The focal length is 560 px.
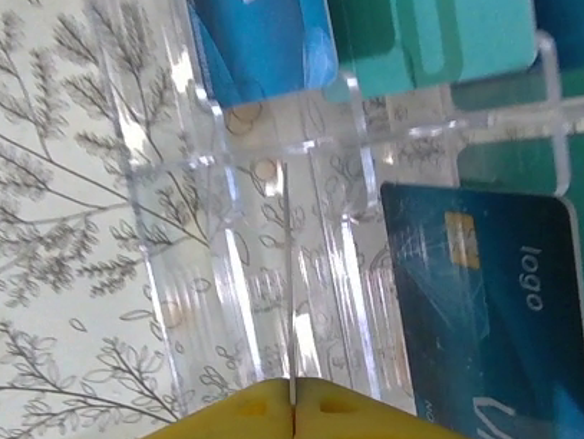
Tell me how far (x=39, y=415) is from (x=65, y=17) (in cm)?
12.3

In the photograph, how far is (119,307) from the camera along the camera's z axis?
176mm

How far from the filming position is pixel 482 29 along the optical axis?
91 millimetres

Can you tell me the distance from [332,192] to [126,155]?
6.5cm

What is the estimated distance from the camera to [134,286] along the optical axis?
0.576 ft

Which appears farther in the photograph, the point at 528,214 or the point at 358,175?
the point at 358,175

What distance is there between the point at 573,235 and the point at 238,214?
0.352ft

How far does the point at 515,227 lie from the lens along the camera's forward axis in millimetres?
99

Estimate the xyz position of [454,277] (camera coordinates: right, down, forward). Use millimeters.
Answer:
(34, 12, 117)

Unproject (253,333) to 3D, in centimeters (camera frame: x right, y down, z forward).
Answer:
(-1.3, 3.7, 18.4)

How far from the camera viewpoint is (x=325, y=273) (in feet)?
0.605

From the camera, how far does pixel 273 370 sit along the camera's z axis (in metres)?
0.187

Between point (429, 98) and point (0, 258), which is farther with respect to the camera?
point (0, 258)

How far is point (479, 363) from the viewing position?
11.6 centimetres

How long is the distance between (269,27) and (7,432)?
0.493 ft

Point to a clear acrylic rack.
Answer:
[188,187]

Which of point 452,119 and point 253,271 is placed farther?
point 253,271

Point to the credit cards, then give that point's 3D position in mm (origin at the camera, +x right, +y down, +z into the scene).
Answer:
[479, 306], at (37, 17, 112)

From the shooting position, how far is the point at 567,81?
0.095 metres
